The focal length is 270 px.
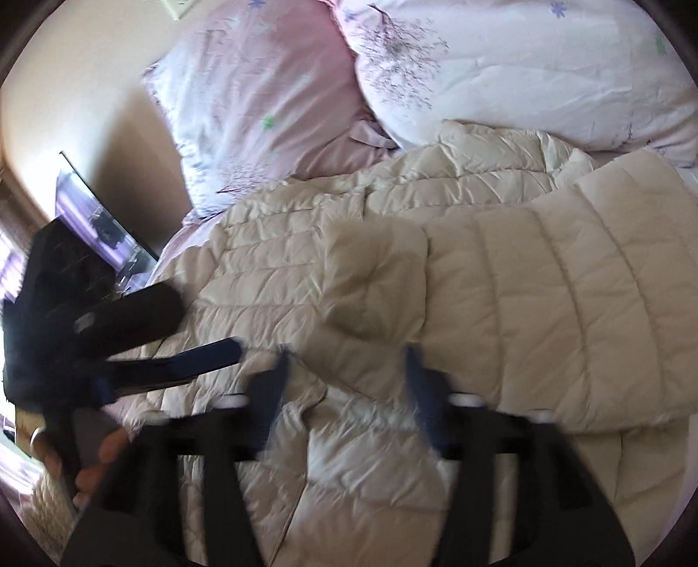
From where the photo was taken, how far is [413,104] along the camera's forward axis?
0.25 metres

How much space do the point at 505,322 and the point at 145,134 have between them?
909 millimetres

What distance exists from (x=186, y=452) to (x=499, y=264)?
174 mm

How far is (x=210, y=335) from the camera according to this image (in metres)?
0.23

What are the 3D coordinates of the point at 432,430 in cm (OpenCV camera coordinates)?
(2.7, 4.5, 7.2)

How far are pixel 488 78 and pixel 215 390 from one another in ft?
1.25

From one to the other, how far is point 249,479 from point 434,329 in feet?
0.46

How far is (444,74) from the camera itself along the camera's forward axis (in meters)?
0.20

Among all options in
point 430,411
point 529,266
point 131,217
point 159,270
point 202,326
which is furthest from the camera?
point 131,217

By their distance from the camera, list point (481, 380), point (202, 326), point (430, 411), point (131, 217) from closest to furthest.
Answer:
point (430, 411), point (481, 380), point (202, 326), point (131, 217)

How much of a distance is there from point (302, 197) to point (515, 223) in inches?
9.08

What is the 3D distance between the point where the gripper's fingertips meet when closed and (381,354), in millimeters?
17

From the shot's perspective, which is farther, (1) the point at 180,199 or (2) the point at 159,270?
(1) the point at 180,199

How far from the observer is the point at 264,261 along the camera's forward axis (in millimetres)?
259

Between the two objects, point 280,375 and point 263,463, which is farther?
point 263,463

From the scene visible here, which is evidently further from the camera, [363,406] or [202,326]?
[202,326]

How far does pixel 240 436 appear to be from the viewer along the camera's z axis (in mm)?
62

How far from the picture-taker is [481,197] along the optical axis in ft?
0.58

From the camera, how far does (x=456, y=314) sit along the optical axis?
13.7 centimetres

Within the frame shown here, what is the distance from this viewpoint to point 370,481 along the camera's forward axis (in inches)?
3.97

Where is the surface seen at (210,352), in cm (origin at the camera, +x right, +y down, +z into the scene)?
(-8.5, 4.2, 15.1)

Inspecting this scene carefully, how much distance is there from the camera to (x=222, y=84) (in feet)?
0.96

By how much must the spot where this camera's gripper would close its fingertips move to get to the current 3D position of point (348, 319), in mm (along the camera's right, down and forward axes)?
(0, -20, -1)

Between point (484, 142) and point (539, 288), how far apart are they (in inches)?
5.98

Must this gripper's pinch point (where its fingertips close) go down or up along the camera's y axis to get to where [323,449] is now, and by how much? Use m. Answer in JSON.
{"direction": "down", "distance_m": 0.049}

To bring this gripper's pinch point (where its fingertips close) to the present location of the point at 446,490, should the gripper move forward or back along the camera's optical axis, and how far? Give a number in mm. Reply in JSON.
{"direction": "back", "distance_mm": 44}

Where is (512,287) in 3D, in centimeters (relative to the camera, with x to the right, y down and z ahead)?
(9.4, 0.1, 13.1)
